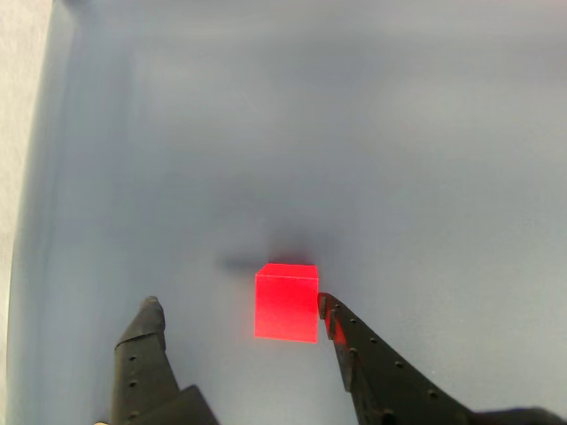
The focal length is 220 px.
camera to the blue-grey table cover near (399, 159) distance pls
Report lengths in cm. 15.5 cm
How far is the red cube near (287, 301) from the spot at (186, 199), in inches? 4.1 in
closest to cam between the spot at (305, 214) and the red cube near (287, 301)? the red cube near (287, 301)
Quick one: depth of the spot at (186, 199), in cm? 16.4 cm
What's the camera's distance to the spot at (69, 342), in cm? 16.2 cm
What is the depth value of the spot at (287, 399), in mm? 154 mm
